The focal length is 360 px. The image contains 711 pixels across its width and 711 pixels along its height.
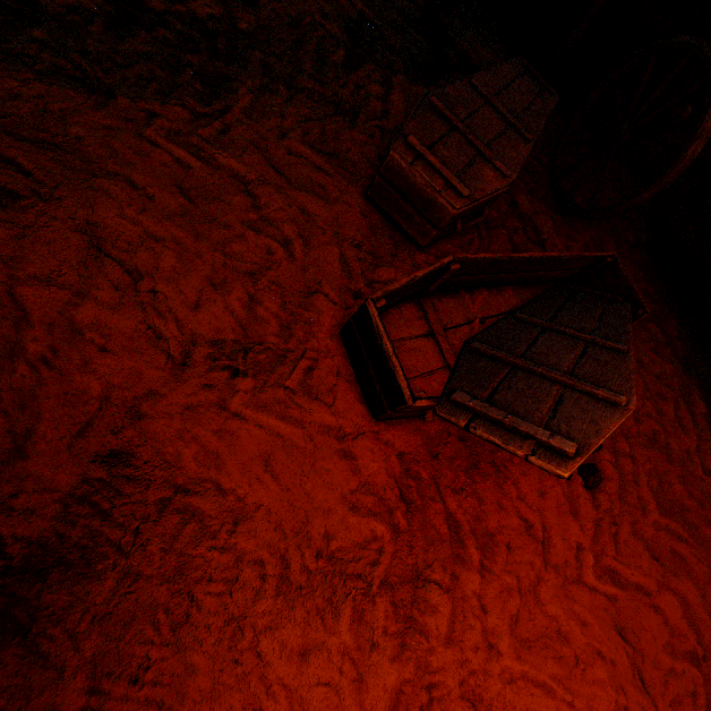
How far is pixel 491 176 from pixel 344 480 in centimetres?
188

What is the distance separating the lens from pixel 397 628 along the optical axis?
1.44m

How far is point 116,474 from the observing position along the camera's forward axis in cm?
126

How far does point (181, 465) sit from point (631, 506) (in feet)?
8.24

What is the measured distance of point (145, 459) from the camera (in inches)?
51.9

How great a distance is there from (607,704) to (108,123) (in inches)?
139

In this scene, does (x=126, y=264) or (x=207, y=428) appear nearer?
(x=207, y=428)

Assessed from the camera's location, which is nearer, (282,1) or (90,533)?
(90,533)

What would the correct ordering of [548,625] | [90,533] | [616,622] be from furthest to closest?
[616,622]
[548,625]
[90,533]

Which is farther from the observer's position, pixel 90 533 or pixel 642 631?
pixel 642 631

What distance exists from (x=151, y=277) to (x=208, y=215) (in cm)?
45

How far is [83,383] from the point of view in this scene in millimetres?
1307

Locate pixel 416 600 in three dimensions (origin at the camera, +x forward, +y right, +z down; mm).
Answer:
(1510, 254, 1024)

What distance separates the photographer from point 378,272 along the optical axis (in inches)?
80.2

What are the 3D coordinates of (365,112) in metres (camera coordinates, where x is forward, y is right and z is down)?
(2.44, 0.07, -1.63)

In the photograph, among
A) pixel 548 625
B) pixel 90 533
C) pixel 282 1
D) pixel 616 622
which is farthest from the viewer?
pixel 282 1

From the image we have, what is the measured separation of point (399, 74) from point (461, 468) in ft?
9.08

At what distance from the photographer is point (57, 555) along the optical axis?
1.14 metres

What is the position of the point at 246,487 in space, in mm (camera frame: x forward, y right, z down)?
(1392, -419, 506)

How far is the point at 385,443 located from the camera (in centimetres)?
170

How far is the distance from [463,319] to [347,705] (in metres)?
1.82

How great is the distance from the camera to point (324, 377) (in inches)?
66.4

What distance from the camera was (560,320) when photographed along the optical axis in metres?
2.08
